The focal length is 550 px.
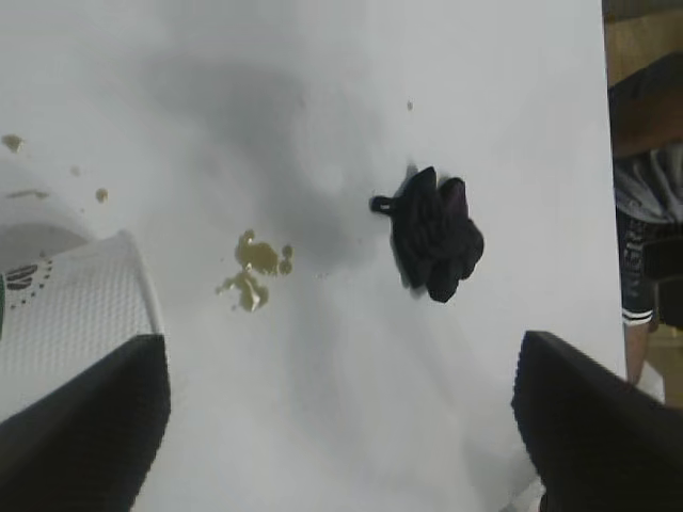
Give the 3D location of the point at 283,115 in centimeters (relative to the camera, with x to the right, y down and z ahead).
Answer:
(-4.8, -9.3, 40.8)

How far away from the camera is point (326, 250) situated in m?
0.441

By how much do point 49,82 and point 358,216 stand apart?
241mm

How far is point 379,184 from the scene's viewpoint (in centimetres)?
47.2

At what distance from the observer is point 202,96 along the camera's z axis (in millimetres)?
366

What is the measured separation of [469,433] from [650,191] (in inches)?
35.30

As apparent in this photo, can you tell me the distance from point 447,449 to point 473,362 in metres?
0.091

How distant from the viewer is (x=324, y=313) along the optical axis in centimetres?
44.3

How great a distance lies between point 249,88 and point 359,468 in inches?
12.66

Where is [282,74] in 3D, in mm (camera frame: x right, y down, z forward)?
(-48, -123, 406)

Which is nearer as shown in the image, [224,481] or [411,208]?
[224,481]

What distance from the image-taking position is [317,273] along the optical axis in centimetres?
43.6

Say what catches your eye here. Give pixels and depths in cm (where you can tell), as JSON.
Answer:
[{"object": "stain", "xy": [257, 254], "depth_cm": 40.0}, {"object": "rag", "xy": [435, 234], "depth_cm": 48.2}, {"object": "cup", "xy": [65, 309]}]

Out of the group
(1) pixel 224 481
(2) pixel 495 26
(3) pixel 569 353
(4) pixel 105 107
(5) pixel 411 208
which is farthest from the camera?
(2) pixel 495 26

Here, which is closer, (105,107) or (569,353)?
(569,353)

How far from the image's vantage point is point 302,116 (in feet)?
1.375

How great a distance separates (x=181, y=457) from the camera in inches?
14.50

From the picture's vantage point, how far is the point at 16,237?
0.293 meters
